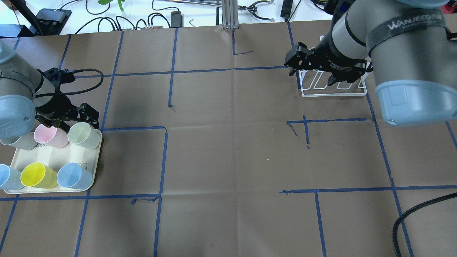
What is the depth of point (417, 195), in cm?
75.2
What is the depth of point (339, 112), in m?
0.881
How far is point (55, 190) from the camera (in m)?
0.817
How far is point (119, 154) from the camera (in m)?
0.864
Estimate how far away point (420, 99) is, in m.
0.262
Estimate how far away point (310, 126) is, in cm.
86.6
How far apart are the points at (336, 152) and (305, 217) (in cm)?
23.9
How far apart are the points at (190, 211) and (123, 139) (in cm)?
35.8
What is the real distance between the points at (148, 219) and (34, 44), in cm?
96.1
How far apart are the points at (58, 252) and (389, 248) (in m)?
0.963
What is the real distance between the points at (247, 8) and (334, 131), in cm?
74.4
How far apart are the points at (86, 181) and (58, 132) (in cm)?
19.9
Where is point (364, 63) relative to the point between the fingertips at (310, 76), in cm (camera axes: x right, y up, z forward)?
7.2, 0.6, -9.7
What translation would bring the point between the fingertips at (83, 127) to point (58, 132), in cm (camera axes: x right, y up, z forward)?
-12.4, -1.6, 7.4
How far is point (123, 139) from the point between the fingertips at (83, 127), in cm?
15.6
